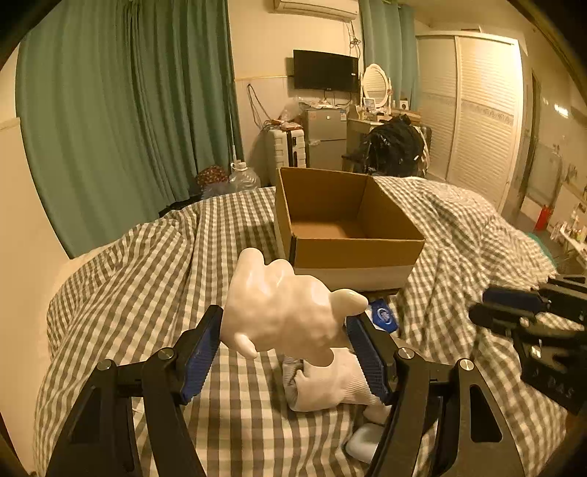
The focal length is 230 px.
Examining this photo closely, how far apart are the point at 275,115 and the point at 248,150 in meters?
0.44

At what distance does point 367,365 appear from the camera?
0.08 m

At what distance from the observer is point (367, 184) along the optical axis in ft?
1.40

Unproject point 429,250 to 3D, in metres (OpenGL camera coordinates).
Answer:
(0.286, 0.003, -0.391)

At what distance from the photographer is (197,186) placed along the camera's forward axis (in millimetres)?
2105

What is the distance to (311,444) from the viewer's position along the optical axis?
158 mm

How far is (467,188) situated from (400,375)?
2.85 metres

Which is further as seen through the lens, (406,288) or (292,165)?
(292,165)

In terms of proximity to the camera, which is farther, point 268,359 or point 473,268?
point 473,268

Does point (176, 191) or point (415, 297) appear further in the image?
point (176, 191)

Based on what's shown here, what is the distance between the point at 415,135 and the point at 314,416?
1.61m

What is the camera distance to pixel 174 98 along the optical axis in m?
1.56

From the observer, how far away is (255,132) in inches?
77.09

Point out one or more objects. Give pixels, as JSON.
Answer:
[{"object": "small white rounded case", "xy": [363, 444]}]

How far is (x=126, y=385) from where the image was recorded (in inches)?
2.12

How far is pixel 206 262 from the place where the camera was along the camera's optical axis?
358 mm

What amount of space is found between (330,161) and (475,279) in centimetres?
187.1

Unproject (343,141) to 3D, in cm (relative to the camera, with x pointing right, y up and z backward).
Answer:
(52.8, 103.0, -188.8)
